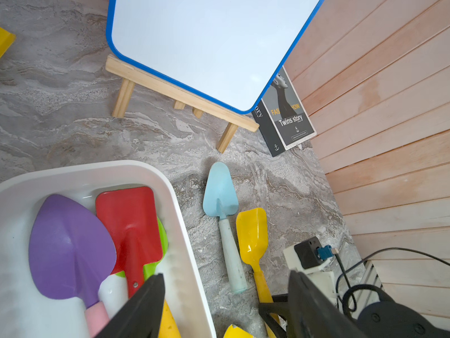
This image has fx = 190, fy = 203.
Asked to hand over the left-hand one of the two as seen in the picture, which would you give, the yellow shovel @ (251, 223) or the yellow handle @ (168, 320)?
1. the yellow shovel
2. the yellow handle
2
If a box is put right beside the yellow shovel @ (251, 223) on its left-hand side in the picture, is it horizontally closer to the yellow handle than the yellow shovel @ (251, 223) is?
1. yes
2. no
1
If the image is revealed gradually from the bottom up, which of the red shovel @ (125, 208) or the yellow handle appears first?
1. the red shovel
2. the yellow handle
2
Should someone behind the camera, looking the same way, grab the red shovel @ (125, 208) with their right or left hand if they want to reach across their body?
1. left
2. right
2
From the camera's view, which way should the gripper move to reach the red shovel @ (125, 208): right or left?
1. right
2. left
2
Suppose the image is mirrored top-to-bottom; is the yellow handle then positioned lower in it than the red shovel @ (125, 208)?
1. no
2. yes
1
